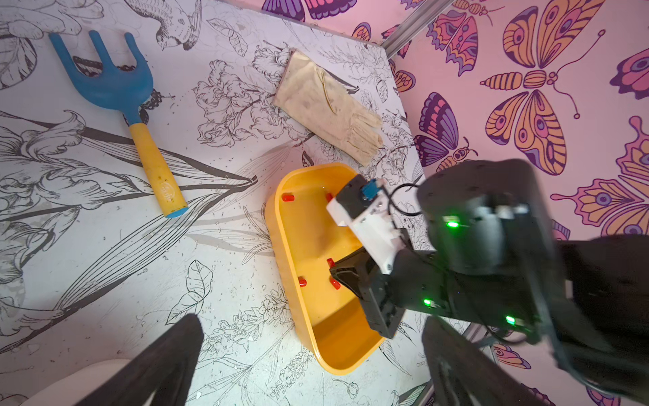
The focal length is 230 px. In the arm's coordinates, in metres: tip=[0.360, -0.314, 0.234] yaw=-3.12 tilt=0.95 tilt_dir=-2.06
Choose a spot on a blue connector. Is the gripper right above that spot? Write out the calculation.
Blue connector: at (372, 186)
Going straight down, the gripper lands at: (209, 296)
Error right in the picture ≈ 0.104 m
Error up in the picture ≈ 0.099 m
Picture right, in the arm's axes = (cos(yaw), sin(yaw)) = (cos(-3.12), sin(-3.12)) = (-1.000, -0.022)
Picture up, in the arm's axes = (-sin(yaw), cos(yaw)) = (0.022, -1.000)
Move = error right × picture right + error up × picture up = 0.104 × (-1.000, -0.022) + 0.099 × (0.022, -1.000) = (-0.102, -0.101) m
Target = tip + move = (0.360, -0.314) + (-0.102, -0.101) = (0.258, -0.415) m
Distance to move = √((-0.102)² + (-0.101)²) = 0.144 m
Lined up (within 0.02 m)? 0.144 ≥ 0.02, so no
